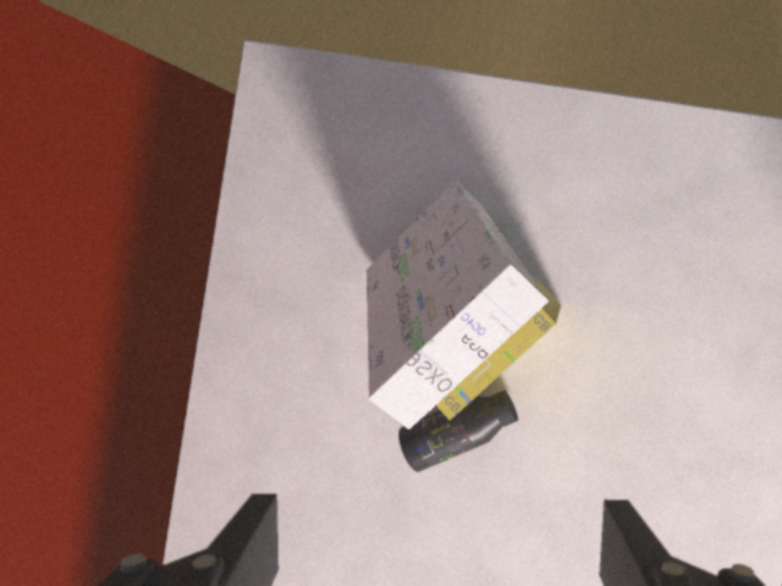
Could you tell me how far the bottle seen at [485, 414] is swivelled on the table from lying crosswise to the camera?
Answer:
27°
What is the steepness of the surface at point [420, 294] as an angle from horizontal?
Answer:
63°
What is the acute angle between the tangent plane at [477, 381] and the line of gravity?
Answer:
90°
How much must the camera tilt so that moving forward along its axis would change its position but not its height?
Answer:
72°
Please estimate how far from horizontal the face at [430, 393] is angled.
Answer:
27°
